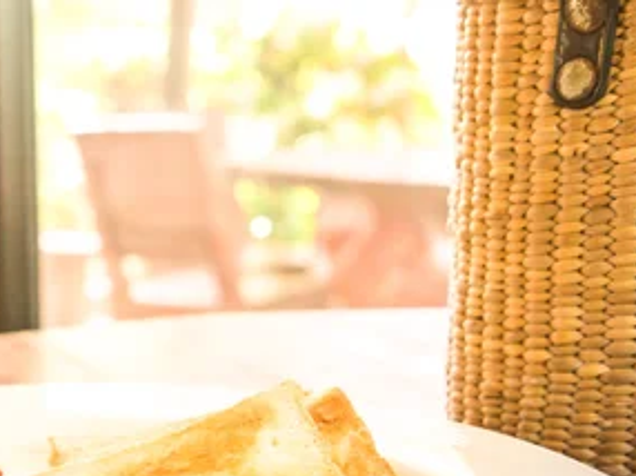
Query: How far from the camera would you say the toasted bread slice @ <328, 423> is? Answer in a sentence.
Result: The distance from the camera to the toasted bread slice @ <328, 423> is 24.9in.
